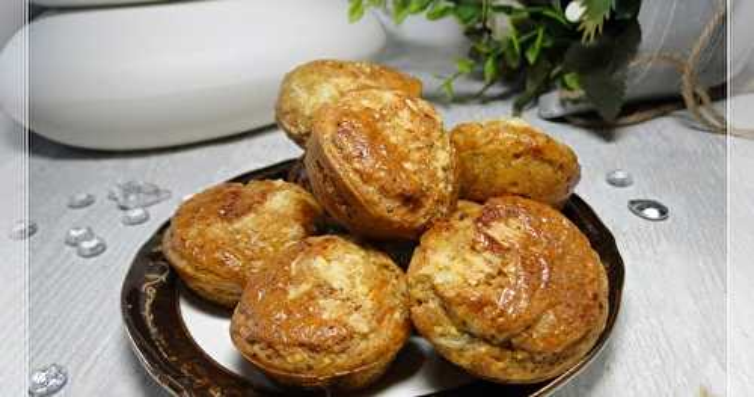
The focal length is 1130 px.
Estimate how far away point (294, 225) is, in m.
0.435
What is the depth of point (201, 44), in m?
0.590
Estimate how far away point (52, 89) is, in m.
0.579
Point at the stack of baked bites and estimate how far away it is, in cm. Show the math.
Position in the image: (386, 200)
Opposite edges: (175, 215), (603, 269)
Span in the image = √((603 - 175)² + (269 - 215)²) = 431 px
True span ≈ 15.3 cm
Distance from the camera = focal length × true span / span in the image = 1130 × 15.3 / 431 = 40.1 cm
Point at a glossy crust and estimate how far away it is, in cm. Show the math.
Position in the image: (508, 290)
Opposite edges: (413, 257), (603, 325)
Span in the image = √((603 - 413)² + (325 - 257)²) = 202 px
True span ≈ 6.9 cm
Distance from the camera = focal length × true span / span in the image = 1130 × 6.9 / 202 = 38.6 cm
